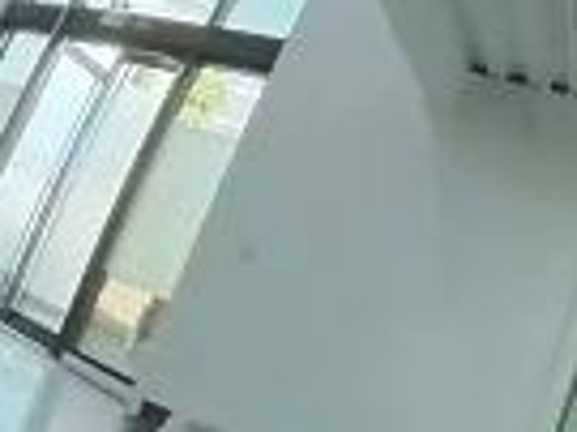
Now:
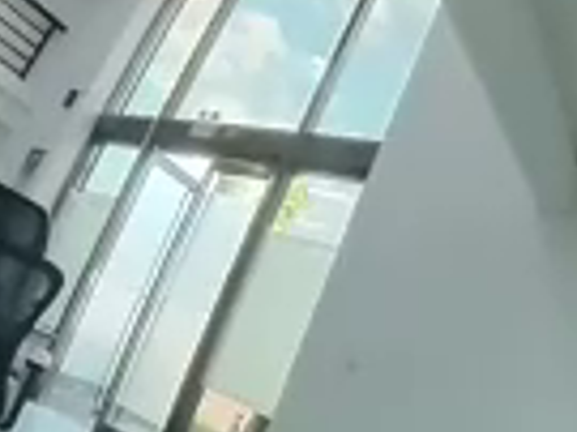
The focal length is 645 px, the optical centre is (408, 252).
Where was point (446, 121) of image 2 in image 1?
[346, 24]
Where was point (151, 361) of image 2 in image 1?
[56, 247]
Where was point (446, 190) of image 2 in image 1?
[345, 90]
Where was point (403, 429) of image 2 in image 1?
[291, 314]
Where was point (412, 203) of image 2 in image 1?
[312, 100]
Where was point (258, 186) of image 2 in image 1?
[165, 77]
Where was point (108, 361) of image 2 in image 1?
[15, 247]
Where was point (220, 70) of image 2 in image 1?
out of view
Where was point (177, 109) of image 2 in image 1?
out of view
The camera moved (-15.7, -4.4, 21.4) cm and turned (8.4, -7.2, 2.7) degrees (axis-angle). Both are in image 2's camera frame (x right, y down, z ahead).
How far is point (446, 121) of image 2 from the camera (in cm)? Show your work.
In image 1: (346, 24)
Lens distortion: too large to triangulate
Depth ≈ 406.8 cm
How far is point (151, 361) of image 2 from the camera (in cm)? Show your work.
In image 1: (56, 247)
Lens distortion: too large to triangulate
Depth ≈ 473.2 cm
